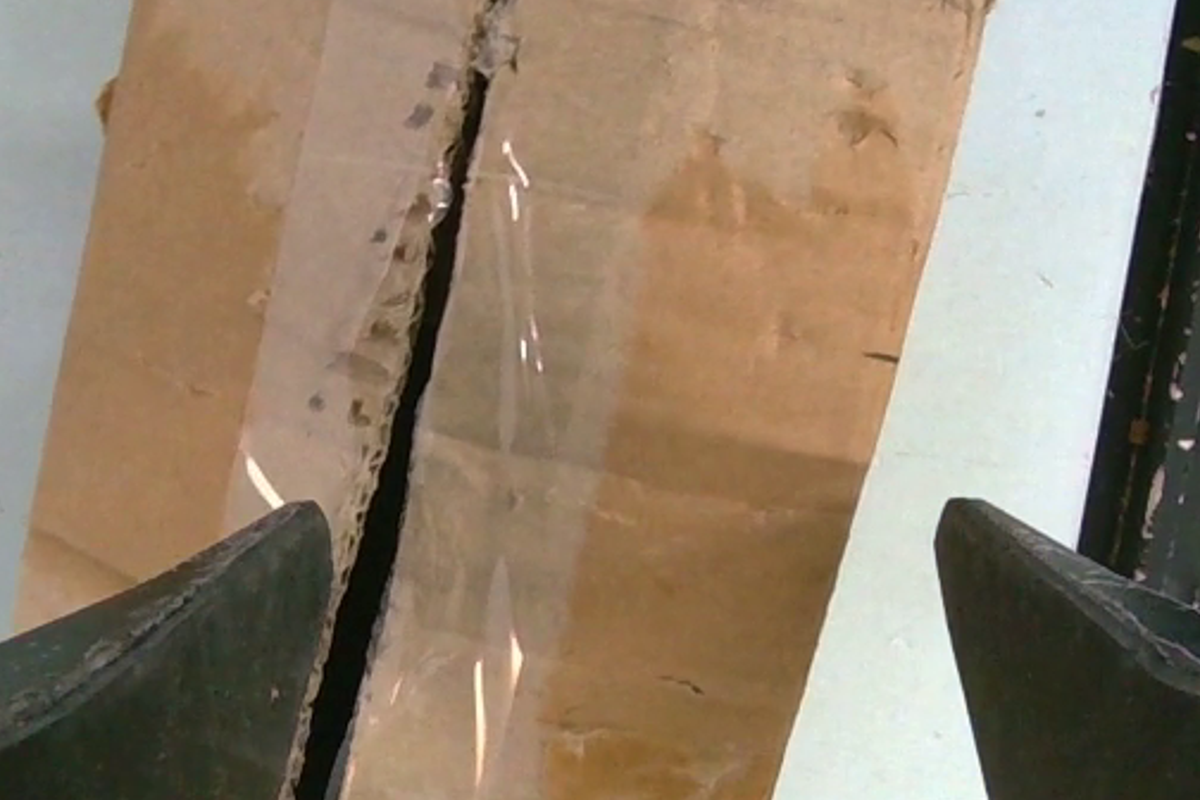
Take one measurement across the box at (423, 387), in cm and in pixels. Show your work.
Physical span: about 13.0 cm
Edges: (74, 308), (858, 487)
Span in the image = sqrt((858 - 74)^2 + (487 - 308)^2) = 804 px
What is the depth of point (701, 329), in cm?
14.3
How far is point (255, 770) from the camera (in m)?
0.12
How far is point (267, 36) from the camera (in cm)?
15.6
